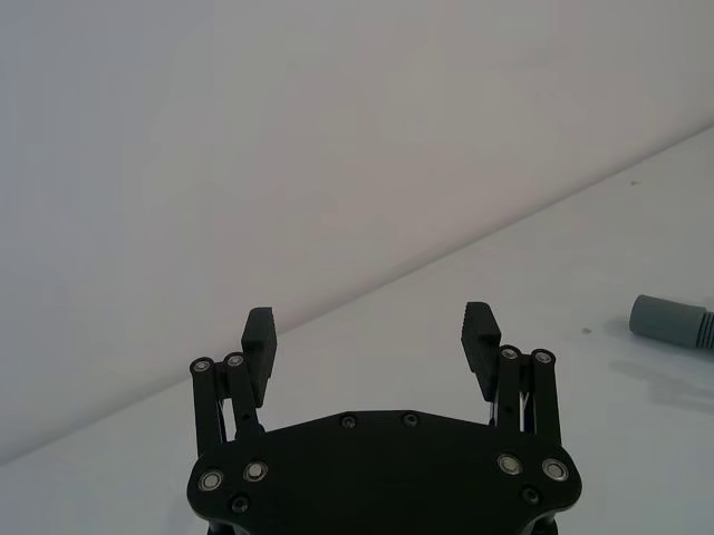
How much distance separates the camera from point (696,396)?
A. 21.2 in
B. 10.8 in
B.
What's the depth to point (658,376)?
A. 2.5 in
B. 11.6 in
C. 5.4 in
B.
Does the gap between the lens and point (199,159) exceed 11 in?
A. No
B. Yes
B.
